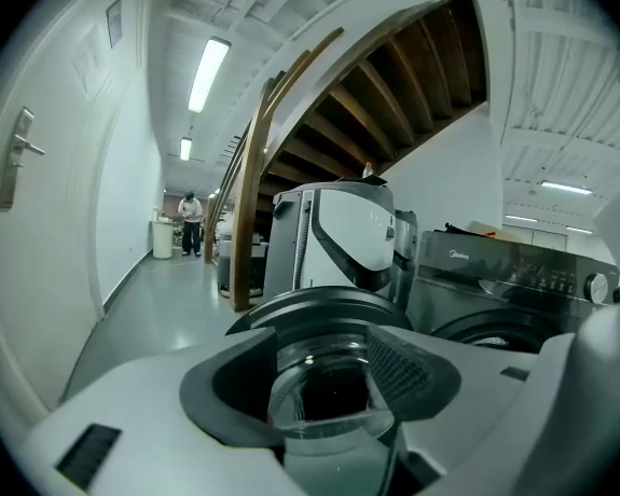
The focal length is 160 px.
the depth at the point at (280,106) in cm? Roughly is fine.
138

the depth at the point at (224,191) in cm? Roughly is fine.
227

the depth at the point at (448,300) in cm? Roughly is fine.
32

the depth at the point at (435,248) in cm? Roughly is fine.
35

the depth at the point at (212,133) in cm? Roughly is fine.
265

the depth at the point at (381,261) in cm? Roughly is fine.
74

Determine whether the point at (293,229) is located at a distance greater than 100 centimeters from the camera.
no

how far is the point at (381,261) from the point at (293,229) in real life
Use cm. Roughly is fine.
47

